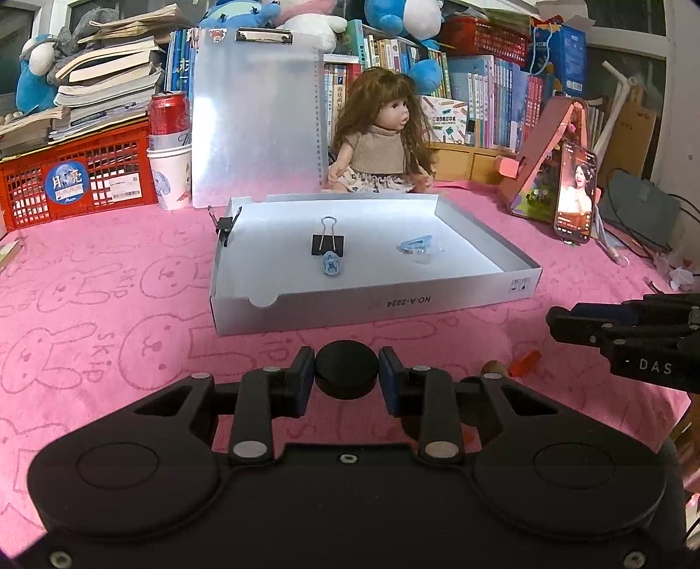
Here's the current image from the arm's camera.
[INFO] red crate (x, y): (78, 174)
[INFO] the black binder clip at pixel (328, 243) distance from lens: 33.7 centimeters.
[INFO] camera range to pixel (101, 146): 39.6 centimeters.
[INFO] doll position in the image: (380, 145)
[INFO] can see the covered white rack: N.
